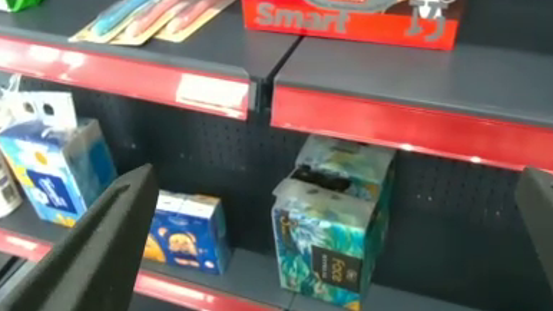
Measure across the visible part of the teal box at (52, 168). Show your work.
True size ≈ 14.8 cm
Endpoints: (22, 185), (104, 141)
Size in pixels = √((104 - 22)² + (185 - 141)²) = 93 px
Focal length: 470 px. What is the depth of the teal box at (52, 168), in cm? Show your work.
Distance from the camera = focal length × true size / size in pixels = 470 × 14.8 / 93 = 74.8 cm
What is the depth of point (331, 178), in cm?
64.8
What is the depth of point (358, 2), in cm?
48.1
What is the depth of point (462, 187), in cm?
76.5
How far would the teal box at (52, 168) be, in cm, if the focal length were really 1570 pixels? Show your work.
Distance from the camera = focal length × true size / size in pixels = 1570 × 14.8 / 93 = 249.8 cm
